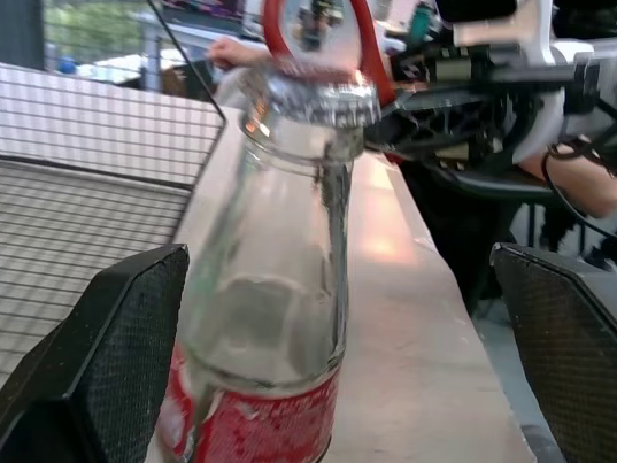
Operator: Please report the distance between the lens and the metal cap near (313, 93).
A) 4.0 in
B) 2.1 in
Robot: A
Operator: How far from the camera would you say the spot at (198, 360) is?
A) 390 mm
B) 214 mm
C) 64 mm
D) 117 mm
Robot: D
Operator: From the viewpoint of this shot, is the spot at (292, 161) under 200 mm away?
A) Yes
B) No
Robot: A
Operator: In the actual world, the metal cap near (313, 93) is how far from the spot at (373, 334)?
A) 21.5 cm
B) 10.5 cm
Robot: A
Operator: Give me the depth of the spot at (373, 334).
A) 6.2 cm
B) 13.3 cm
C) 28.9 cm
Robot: C
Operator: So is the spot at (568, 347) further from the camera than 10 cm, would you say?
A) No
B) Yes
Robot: A
